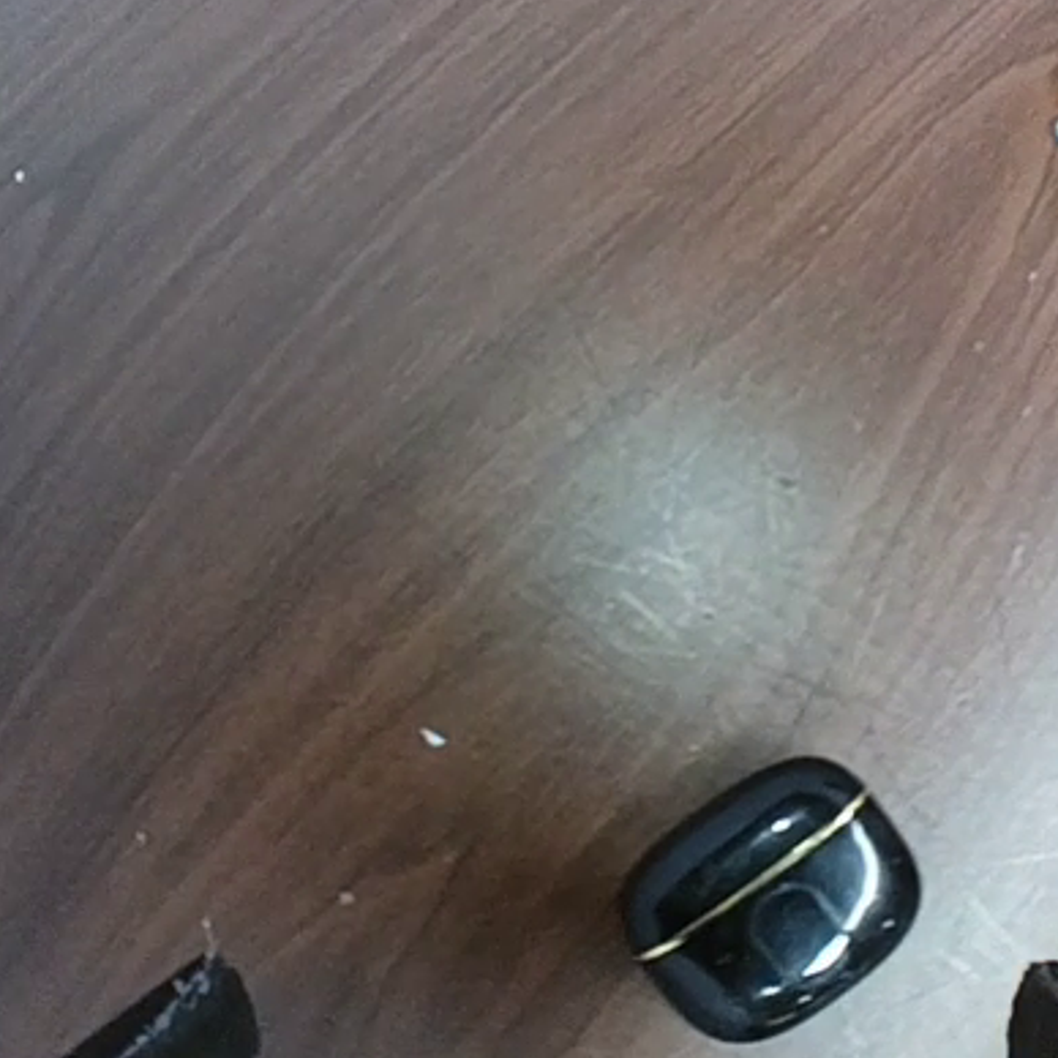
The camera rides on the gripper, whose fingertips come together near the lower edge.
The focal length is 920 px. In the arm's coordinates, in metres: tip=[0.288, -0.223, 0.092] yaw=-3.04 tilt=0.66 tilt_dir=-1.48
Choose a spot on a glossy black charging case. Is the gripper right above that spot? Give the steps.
Glossy black charging case: at (756, 912)
Where the gripper would land: (628, 930)
Gap right in the image: about 0.023 m
Gap up in the image: about 0.005 m
Image right, in the arm's axes = (cos(yaw), sin(yaw)) = (cos(-3.04), sin(-3.04)) = (-0.995, -0.101)
Image up, in the arm's axes = (-sin(yaw), cos(yaw)) = (0.101, -0.995)
Move = gap right * image right + gap up * image up = 0.023 * (-0.995, -0.101) + 0.005 * (0.101, -0.995) = (-0.022, -0.007) m
Target = tip + move = (0.288, -0.223) + (-0.022, -0.007) = (0.266, -0.230) m
Length of the move = sqrt((-0.022)^2 + (-0.007)^2) = 0.023 m
Lined up (within 0.02 m)? 0.023 >= 0.02, so no
